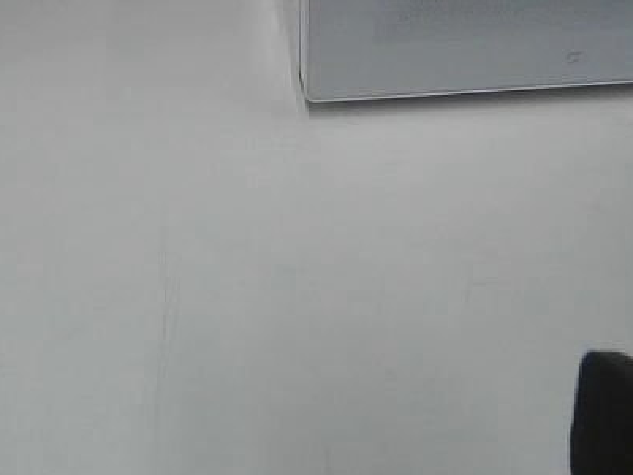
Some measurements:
Which one's nearer, the spot at pixel (225, 15) or the spot at pixel (62, 273)? Reply in plain English. Of the two, the spot at pixel (225, 15) and the spot at pixel (62, 273), the one nearest the camera is the spot at pixel (62, 273).
What distance separates the spot at pixel (46, 442) from the camera? Round it. Reply in plain English. The depth of the spot at pixel (46, 442) is 38 centimetres.
Tell me how far into the scene the spot at pixel (399, 146) sits, measured from the camera. Round it. Reply in plain English. The depth at the spot at pixel (399, 146) is 52 centimetres.
